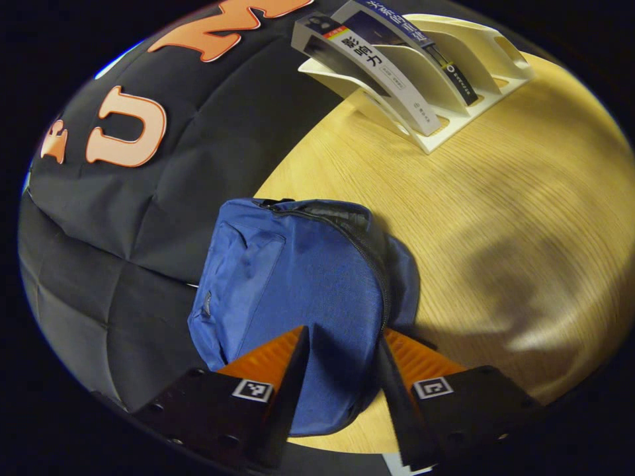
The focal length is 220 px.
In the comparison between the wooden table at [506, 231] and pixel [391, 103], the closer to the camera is the wooden table at [506, 231].
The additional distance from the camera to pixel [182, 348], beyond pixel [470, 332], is 38 cm.
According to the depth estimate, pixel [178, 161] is 52 cm from the camera.
